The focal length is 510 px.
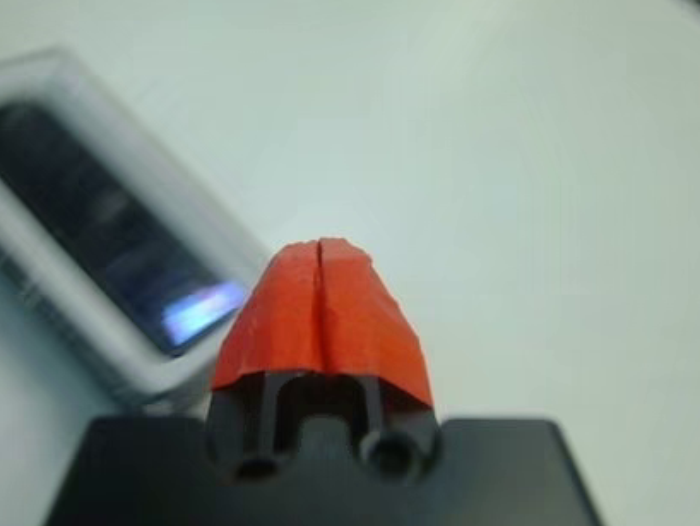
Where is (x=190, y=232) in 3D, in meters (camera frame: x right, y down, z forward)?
(-0.042, -0.008, 0.134)

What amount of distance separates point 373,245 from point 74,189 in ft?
0.320

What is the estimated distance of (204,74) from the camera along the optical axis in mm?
203

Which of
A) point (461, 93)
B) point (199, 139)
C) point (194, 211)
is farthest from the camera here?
point (461, 93)

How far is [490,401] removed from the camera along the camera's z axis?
164 mm

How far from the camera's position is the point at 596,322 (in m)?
0.202

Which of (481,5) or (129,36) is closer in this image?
(129,36)

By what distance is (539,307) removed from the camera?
19.6 cm

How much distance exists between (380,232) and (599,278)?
98 mm

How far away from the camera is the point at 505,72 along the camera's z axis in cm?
28.8

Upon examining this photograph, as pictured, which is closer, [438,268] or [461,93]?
[438,268]

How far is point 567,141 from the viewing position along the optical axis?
0.892ft

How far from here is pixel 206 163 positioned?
177 millimetres

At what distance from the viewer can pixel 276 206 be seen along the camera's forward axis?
17.8 cm

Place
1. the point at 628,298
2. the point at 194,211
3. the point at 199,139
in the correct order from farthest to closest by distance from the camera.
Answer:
the point at 628,298 > the point at 199,139 > the point at 194,211

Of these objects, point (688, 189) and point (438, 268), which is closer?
point (438, 268)

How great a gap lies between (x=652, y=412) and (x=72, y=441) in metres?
0.188

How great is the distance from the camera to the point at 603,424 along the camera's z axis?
0.175m

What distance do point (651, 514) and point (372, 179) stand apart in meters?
0.147

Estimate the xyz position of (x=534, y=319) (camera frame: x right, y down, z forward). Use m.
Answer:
(0.068, 0.021, 0.191)

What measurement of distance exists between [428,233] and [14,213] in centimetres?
13.5

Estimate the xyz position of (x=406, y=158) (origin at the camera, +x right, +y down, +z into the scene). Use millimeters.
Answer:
(23, -43, 218)

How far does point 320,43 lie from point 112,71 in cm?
9.8
